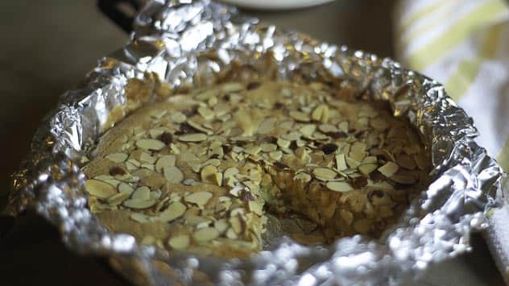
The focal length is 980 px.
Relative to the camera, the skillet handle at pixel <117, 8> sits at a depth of 76 centimeters.
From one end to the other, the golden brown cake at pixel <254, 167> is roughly 22 centimeters.
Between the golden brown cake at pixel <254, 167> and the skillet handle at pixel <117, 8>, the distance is 21 centimeters.
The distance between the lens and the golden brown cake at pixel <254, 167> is 63 centimeters.
